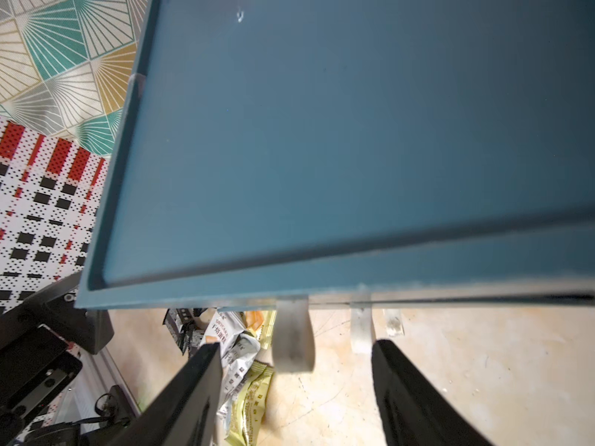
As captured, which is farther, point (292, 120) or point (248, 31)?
point (248, 31)

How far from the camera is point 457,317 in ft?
0.721

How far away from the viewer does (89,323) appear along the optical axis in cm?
20.1

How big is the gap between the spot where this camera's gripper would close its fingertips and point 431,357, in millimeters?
185

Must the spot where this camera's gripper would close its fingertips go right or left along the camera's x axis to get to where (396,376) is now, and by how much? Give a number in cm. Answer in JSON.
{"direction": "right", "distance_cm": 3.0}

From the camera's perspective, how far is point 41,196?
498 mm

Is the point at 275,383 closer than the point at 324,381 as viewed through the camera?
No

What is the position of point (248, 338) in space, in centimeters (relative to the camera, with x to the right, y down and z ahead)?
(-6.2, 13.9, 32.1)

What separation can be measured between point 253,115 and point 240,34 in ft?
0.135

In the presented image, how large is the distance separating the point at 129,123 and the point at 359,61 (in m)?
0.127

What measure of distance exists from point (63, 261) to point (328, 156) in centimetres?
72.4

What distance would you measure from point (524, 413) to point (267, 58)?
0.891 ft

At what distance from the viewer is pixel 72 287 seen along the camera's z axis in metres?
0.187

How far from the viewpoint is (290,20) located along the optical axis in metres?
0.082

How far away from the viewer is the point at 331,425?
0.834ft

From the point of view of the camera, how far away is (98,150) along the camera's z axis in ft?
1.538

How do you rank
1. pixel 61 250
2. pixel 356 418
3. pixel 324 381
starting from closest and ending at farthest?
pixel 356 418, pixel 324 381, pixel 61 250

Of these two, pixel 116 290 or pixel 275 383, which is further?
pixel 275 383

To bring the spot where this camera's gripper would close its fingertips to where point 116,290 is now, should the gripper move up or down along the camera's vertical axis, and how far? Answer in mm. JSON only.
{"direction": "up", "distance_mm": 26}

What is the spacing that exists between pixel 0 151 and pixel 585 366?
2.680ft

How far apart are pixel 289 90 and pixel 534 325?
24.4cm

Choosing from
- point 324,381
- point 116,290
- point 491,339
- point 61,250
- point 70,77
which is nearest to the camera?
point 116,290

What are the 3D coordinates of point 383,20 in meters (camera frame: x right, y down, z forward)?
(0.022, -0.048, 0.063)

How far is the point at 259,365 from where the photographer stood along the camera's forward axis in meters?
0.311

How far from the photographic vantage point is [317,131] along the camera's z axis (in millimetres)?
65

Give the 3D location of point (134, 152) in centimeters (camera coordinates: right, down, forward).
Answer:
(-8.3, -3.4, 12.5)

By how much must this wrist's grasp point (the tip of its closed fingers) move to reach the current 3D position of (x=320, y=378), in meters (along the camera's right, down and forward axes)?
(0.026, 0.106, 0.175)
